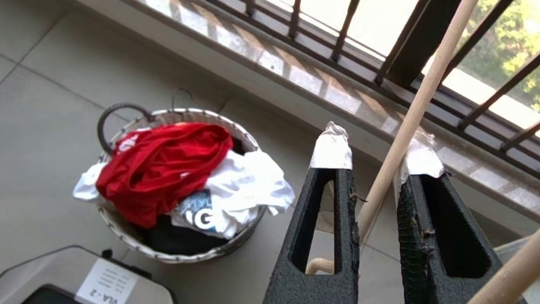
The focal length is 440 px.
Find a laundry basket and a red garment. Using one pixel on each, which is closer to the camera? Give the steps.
Laundry basket: at (181, 115), depth ≈ 104.0 cm
Red garment: at (157, 170), depth ≈ 90.1 cm
Compare the depths: 90.1 < 104.0
Closer: red garment
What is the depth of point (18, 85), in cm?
132.2
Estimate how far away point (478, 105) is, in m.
1.123
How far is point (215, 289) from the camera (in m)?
1.230
